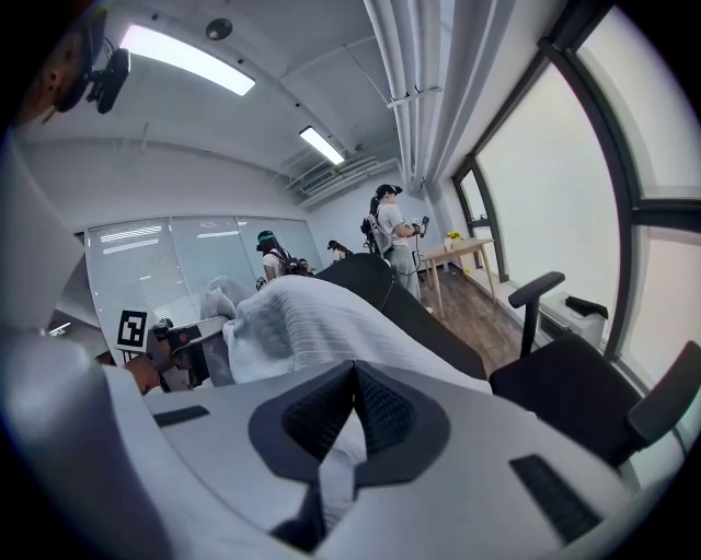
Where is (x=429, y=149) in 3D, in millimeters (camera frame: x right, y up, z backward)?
(945, 1681, -1639)

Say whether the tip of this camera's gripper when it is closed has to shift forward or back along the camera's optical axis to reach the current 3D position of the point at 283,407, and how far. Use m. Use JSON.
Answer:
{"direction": "back", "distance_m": 0.046}

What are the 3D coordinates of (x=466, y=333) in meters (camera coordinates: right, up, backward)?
(1.054, -0.481, -1.358)

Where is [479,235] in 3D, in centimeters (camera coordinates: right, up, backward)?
(200.8, 75.7, -224.9)

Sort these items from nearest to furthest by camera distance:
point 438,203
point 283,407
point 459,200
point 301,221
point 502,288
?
point 283,407 < point 502,288 < point 459,200 < point 438,203 < point 301,221

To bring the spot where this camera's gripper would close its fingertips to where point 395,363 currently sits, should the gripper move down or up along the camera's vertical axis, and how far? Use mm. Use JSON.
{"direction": "down", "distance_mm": 31}

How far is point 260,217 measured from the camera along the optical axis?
2.874m

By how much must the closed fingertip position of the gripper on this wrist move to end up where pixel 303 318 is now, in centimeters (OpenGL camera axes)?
(-4.3, 1.7, -4.9)

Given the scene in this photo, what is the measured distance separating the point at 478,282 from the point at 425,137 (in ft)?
6.616

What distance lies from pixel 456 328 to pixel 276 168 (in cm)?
424.8

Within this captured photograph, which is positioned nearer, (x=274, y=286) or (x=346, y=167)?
(x=274, y=286)

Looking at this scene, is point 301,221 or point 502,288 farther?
point 301,221

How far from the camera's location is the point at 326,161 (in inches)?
121.62

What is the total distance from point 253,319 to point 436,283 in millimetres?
1859

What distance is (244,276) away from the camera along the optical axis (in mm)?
2378

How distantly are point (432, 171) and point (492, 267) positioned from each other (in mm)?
1908

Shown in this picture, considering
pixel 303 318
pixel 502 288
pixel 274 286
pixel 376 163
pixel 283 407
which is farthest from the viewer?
pixel 376 163

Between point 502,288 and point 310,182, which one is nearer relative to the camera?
point 502,288

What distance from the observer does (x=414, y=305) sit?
19.63 inches

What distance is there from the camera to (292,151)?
102.87 inches

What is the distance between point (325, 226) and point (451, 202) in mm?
3102

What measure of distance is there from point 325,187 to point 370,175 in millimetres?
1110

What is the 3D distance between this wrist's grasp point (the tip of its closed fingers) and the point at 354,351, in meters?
0.042

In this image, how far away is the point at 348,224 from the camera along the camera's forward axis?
4.124 meters

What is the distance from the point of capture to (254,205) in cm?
276.7

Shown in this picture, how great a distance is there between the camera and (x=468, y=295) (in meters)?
2.010

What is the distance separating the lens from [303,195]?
410.7 cm
